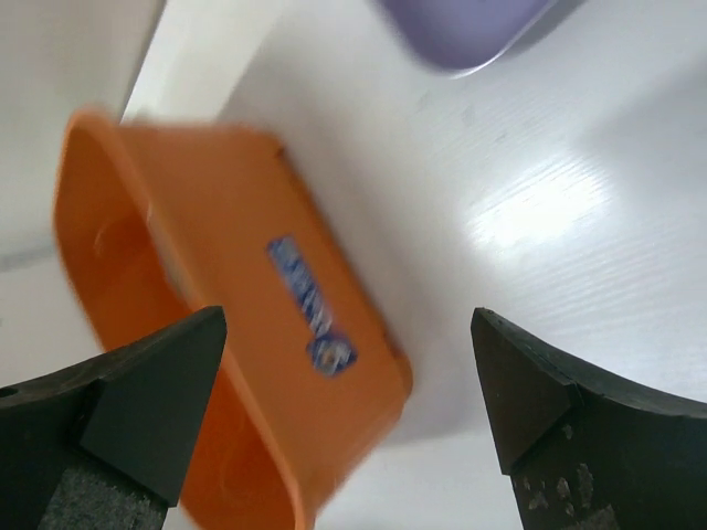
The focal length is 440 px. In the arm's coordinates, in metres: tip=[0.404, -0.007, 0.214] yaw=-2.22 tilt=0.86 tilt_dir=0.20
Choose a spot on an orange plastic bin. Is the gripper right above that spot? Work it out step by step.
Orange plastic bin: pixel (204, 201)
Spot straight below the gripper: (552, 215)
Offset right in the image ~ -0.213 m
Offset up in the image ~ 0.001 m
Image right, in the arm's axes = (cos(yaw), sin(yaw)) = (cos(-2.22), sin(-2.22)) = (-0.605, -0.797)
Image up, in the arm's axes = (-sin(yaw), cos(yaw)) = (0.797, -0.605)
Move = offset right * image right + offset up * image up = -0.213 * (-0.605, -0.797) + 0.001 * (0.797, -0.605) = (0.130, 0.169) m
New position = tip + move = (0.404, -0.007) + (0.130, 0.169) = (0.534, 0.162) m
Distance to move = sqrt(0.130**2 + 0.169**2) = 0.213 m
Lined up (within 0.02 m)? 0.213 >= 0.02, so no
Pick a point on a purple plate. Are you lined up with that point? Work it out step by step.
Purple plate: pixel (457, 35)
Spot straight below the gripper: (552, 215)
Offset right in the image ~ -0.074 m
Offset up in the image ~ 0.114 m
Image right, in the arm's axes = (cos(yaw), sin(yaw)) = (cos(-2.22), sin(-2.22)) = (-0.605, -0.797)
Image up, in the arm's axes = (-sin(yaw), cos(yaw)) = (0.797, -0.605)
Move = offset right * image right + offset up * image up = -0.074 * (-0.605, -0.797) + 0.114 * (0.797, -0.605) = (0.136, -0.010) m
New position = tip + move = (0.404, -0.007) + (0.136, -0.010) = (0.540, -0.017) m
Distance to move = sqrt(0.136**2 + (-0.010)**2) = 0.136 m
Lined up (within 0.02 m)? 0.136 >= 0.02, so no
